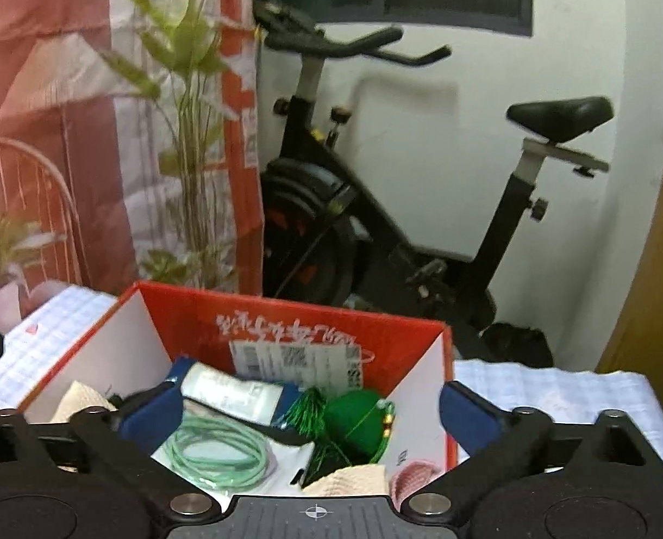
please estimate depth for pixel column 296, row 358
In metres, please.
Pixel column 296, row 358 sits about 0.378 m away.

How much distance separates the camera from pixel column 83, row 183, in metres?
Maybe 0.607 m.

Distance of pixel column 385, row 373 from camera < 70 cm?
Yep

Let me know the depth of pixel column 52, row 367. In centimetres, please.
About 26.6 cm from the camera.

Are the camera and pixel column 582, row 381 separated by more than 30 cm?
Yep

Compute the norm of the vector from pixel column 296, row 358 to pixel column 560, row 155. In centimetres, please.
About 72.0 cm, straight-line.

